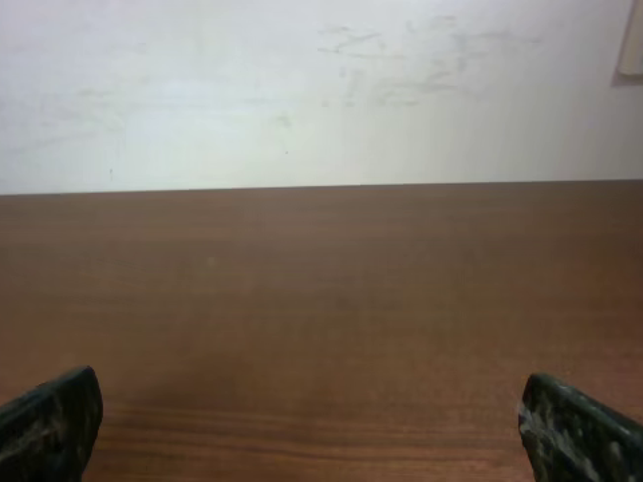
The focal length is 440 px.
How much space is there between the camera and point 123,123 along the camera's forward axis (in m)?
0.602

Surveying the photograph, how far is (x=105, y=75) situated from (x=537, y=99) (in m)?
0.567

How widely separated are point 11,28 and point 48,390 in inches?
25.91

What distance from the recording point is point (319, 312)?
386mm

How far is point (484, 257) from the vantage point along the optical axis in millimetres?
450

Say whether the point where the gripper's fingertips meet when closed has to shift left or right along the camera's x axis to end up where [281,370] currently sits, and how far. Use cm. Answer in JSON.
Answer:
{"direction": "left", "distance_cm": 2.8}

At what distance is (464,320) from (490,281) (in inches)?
2.65

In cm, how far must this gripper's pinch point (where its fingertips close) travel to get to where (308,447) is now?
20.2

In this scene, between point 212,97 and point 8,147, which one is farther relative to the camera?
point 8,147

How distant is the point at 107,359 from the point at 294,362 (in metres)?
0.152

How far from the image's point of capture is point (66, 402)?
0.267 feet

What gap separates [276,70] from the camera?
55.6 centimetres

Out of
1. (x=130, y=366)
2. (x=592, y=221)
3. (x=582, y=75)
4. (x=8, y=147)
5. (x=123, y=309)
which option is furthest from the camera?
(x=8, y=147)

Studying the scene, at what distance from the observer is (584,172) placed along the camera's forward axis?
1.967 feet

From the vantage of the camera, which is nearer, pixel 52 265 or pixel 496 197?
pixel 52 265

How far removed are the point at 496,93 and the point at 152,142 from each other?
0.470 m

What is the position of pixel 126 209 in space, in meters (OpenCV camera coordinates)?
(-0.271, -0.044, 0.599)

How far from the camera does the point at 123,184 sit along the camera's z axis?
0.648m

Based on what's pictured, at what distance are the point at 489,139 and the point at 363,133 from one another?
169 millimetres

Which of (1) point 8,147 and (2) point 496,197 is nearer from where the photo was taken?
(2) point 496,197

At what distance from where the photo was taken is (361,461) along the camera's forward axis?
263 millimetres

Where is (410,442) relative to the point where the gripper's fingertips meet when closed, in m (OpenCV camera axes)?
(0.057, 0.092, 0.177)

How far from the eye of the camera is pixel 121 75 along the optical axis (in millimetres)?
570

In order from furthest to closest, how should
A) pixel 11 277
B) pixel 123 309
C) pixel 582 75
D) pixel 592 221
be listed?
pixel 582 75 > pixel 592 221 > pixel 11 277 > pixel 123 309

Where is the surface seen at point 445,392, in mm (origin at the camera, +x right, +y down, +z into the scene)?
(86, 106, 304)

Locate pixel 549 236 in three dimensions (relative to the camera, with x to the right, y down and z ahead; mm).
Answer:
(251, -5, 481)

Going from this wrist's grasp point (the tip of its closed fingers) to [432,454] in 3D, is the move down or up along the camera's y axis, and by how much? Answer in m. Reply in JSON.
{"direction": "down", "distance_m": 0.095}
